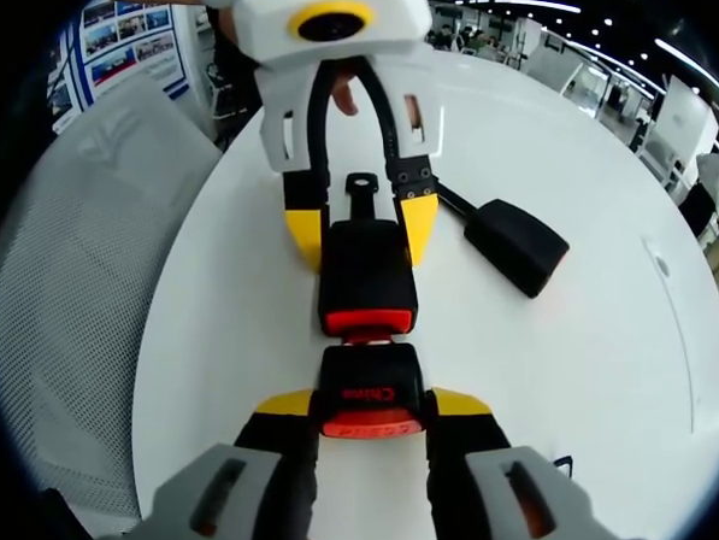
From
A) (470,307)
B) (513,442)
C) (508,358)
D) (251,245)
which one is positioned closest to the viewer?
(513,442)

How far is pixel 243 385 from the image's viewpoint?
0.423 feet

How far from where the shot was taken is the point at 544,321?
0.466 ft

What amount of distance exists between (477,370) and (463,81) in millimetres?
707

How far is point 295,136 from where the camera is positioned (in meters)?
0.119

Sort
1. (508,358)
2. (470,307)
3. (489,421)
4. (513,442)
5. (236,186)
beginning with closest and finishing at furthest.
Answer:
(489,421), (513,442), (508,358), (470,307), (236,186)

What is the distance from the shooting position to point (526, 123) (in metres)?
0.351

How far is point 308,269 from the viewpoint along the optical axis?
174mm

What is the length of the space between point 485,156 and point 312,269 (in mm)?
245

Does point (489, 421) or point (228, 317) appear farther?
point (228, 317)

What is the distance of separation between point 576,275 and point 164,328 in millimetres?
339

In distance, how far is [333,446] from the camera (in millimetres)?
110

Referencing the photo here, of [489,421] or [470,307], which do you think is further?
[470,307]

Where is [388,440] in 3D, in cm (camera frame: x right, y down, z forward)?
(1.5, 8.8, 11.1)

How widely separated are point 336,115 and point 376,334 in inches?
13.11

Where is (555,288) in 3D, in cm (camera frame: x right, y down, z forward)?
(15.3, 1.3, 15.6)

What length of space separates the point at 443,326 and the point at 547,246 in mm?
93

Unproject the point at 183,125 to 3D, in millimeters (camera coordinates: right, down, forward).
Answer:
(-217, -181, 222)

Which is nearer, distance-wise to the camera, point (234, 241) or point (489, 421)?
point (489, 421)

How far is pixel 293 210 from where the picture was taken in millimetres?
138

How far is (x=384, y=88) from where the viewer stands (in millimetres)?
104

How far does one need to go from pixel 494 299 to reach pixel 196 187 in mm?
329

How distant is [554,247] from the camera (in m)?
0.139
